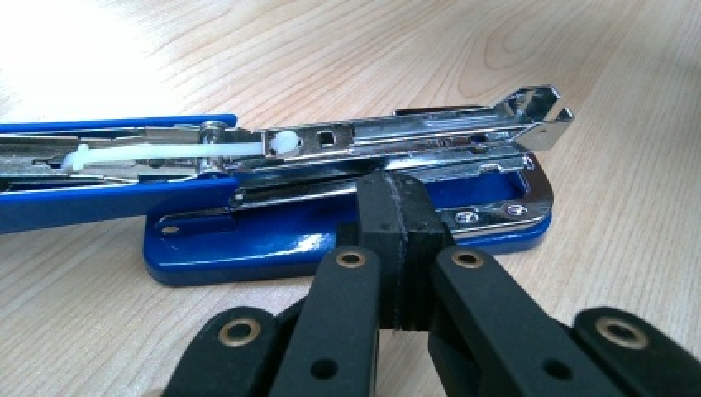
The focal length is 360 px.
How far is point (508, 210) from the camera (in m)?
0.12
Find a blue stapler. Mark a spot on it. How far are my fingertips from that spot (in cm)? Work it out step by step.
Where the fingertips would meet: pixel (382, 205), depth ≈ 11.2 cm
Blue stapler: pixel (242, 194), depth ≈ 10.1 cm
Forward = object depth − fingertip depth = 10.1 − 11.2 = -1.1 cm
Right of the fingertips ≈ -4.0 cm
Down from the fingertips ≈ -0.3 cm
Straight-line distance = √(forward² + right² + down²) = √((-1.1)² + (-4.0)² + (-0.3)²) = 4.2 cm
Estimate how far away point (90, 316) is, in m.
0.10
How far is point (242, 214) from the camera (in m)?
0.11
